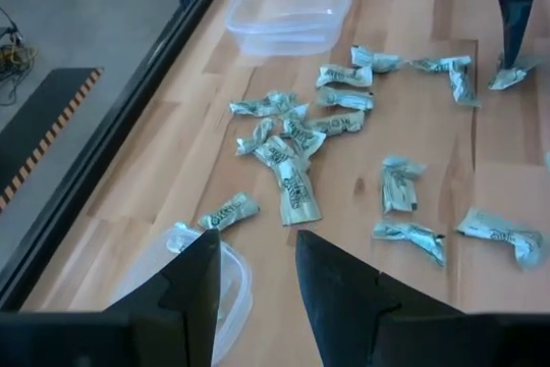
The horizontal offset in the image from the tool tip to the squarish container at (279,27) is 4.7 centimetres right.
The gap between the jaw tips and the green packet at (392,230) is about 18.0 centimetres.
The camera's distance to the squarish container at (279,27) comes out to 37.7 centimetres.
Relative to where the jaws point in the wrist view, the squarish container at (279,27) is 9.9 centimetres up.
